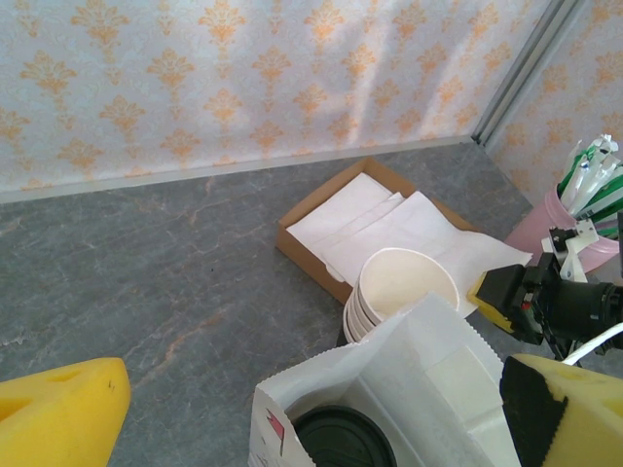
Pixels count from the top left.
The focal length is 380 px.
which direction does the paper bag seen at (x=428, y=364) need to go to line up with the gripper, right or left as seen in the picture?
left
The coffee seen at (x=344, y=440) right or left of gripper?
right
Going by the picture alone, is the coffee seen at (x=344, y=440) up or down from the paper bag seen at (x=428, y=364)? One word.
down
